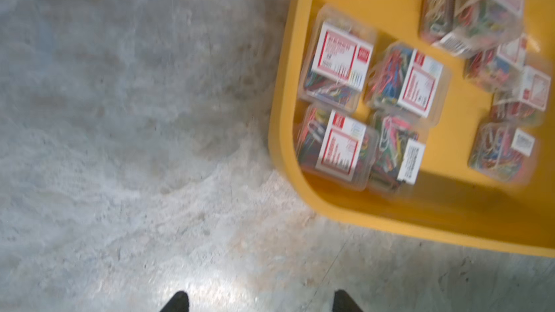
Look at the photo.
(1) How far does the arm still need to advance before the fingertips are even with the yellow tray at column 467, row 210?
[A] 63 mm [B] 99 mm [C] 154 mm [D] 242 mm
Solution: [C]
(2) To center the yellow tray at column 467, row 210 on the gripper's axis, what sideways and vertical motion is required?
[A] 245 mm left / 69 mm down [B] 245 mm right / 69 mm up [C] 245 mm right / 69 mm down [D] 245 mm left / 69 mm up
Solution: [C]
